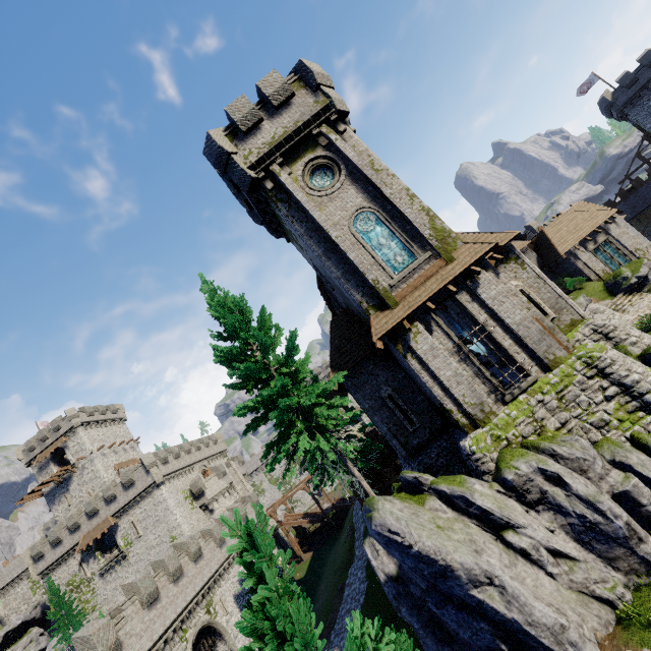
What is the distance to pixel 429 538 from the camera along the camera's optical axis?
432 inches

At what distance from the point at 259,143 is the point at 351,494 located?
50.0 meters

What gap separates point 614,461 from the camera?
1154 cm

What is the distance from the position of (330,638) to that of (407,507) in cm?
2034

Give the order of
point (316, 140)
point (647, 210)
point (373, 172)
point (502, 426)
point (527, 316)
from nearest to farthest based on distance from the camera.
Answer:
point (502, 426) < point (527, 316) < point (373, 172) < point (316, 140) < point (647, 210)

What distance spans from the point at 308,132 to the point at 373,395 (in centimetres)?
1448

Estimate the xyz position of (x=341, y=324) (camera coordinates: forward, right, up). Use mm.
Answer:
(19750, 957, 31)

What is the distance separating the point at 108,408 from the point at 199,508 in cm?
2749

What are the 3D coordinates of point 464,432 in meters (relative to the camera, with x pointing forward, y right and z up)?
(14.48, 6.18, -4.77)

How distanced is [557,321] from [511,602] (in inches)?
513

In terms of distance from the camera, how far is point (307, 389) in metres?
14.8

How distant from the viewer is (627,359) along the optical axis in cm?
1290

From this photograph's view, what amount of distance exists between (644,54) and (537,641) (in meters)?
64.8

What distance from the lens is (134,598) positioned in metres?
21.9

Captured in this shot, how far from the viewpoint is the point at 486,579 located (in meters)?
9.98

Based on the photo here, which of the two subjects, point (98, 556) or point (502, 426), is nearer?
point (502, 426)

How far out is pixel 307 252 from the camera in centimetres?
1883

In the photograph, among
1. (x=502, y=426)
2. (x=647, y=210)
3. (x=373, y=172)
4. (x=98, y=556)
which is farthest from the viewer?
(x=647, y=210)

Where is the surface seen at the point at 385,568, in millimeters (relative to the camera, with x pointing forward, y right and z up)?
(17641, 3225, -13148)

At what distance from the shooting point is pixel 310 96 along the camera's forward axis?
17.6 metres

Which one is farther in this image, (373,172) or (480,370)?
(373,172)

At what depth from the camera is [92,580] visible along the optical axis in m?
41.4
